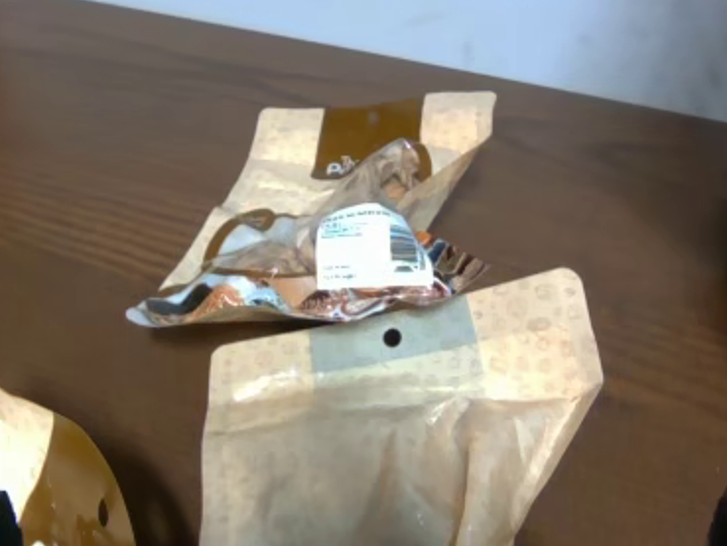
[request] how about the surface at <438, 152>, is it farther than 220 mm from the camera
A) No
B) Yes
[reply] B
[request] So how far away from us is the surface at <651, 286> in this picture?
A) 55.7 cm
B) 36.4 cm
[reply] B
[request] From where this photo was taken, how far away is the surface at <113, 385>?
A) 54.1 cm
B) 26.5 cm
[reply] B
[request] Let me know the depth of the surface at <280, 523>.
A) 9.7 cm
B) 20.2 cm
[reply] B
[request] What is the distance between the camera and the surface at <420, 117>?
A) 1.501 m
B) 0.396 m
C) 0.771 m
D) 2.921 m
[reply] B
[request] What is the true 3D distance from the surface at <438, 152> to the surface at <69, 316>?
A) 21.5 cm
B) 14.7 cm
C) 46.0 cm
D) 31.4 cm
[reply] A
